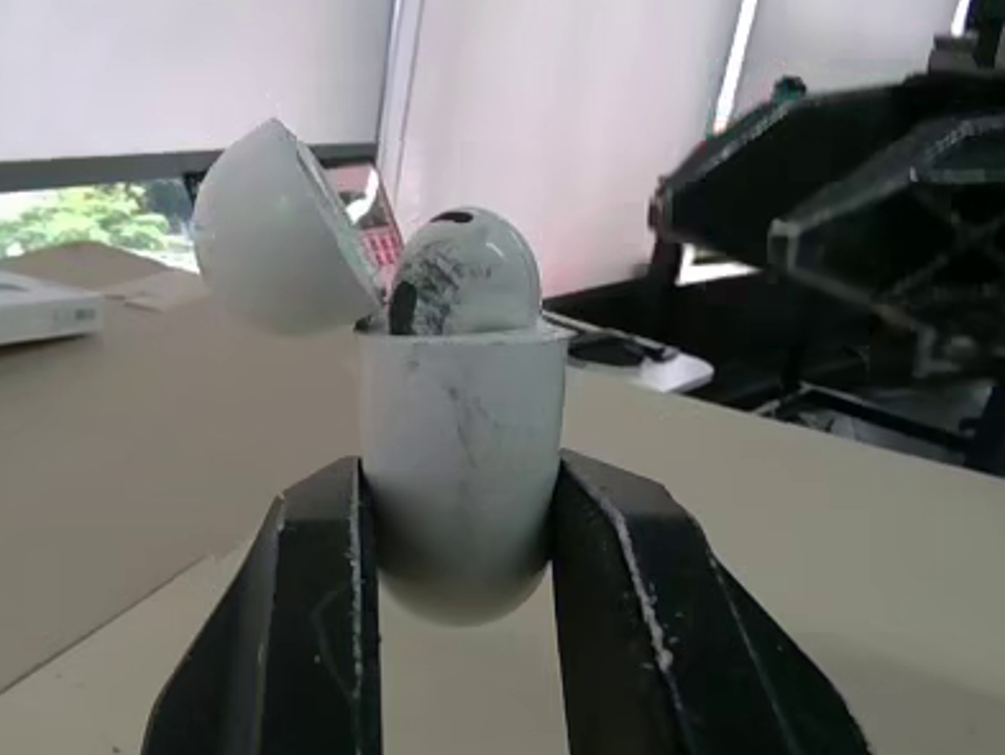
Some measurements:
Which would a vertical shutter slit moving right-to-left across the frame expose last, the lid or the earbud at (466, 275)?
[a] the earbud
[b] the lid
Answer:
b
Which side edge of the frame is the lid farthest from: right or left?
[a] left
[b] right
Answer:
b
